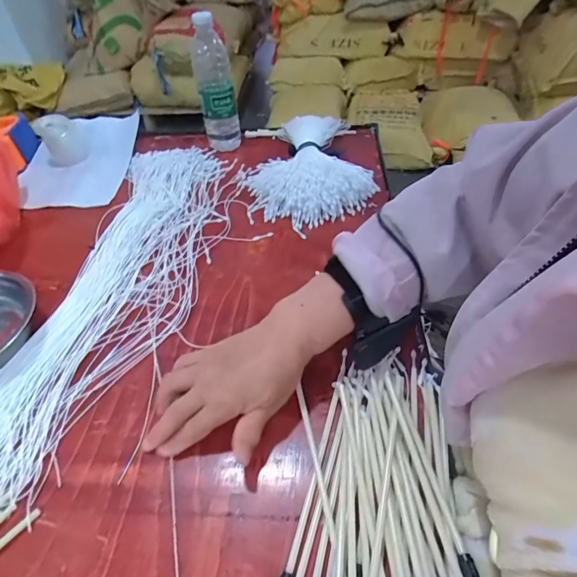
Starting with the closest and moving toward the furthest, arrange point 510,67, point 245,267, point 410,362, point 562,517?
point 562,517 < point 410,362 < point 245,267 < point 510,67

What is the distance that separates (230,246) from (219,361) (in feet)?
0.798

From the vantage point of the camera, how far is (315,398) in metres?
0.391

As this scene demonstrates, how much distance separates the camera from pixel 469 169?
307 millimetres

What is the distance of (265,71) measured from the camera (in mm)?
2583

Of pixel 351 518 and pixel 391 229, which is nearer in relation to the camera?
pixel 351 518

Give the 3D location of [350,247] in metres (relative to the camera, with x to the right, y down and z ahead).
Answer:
(0.056, -0.038, 0.354)

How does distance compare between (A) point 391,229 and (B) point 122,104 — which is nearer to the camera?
(A) point 391,229

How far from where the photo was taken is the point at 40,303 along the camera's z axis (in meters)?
0.502

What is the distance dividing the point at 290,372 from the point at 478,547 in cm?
18.7

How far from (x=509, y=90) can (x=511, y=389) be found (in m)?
2.741

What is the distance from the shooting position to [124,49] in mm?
2341

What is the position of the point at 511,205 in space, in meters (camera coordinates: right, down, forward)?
(0.164, -0.061, 0.287)

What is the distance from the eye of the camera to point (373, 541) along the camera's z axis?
290 millimetres

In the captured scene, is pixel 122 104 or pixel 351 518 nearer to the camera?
pixel 351 518

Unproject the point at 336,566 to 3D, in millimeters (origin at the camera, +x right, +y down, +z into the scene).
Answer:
(35, 201, 282)

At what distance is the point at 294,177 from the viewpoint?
57.5cm

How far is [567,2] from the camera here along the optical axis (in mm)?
1953

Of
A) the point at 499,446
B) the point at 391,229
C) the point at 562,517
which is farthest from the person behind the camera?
the point at 391,229

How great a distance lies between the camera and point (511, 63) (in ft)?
7.165

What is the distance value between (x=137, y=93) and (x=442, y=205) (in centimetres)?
266.8

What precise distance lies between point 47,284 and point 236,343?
0.331 m

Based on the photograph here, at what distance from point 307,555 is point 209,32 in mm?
739
